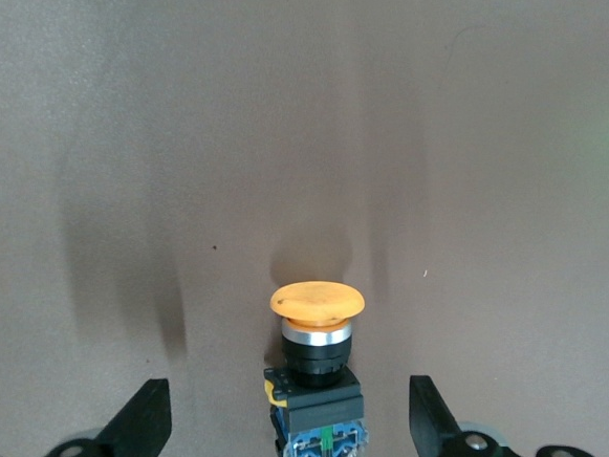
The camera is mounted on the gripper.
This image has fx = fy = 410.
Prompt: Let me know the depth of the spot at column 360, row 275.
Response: 0.194 m

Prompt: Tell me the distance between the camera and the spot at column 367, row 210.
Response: 0.193 m

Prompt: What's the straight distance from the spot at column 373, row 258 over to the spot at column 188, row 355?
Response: 0.094 m

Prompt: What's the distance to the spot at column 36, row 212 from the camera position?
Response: 0.154 m

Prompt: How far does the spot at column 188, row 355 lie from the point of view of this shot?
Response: 0.173 m

